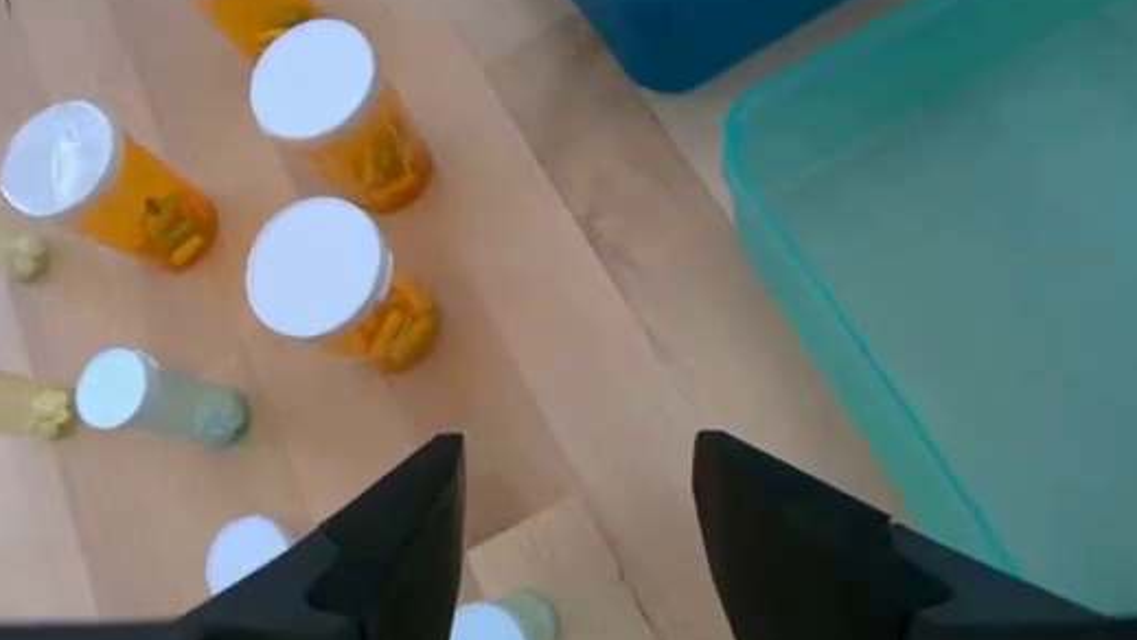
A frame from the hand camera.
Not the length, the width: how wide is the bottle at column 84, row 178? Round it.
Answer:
0.04 m
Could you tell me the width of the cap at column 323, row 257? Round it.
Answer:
0.04 m
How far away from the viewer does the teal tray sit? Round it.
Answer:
0.23 m
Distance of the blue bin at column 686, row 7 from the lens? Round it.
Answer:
0.22 m
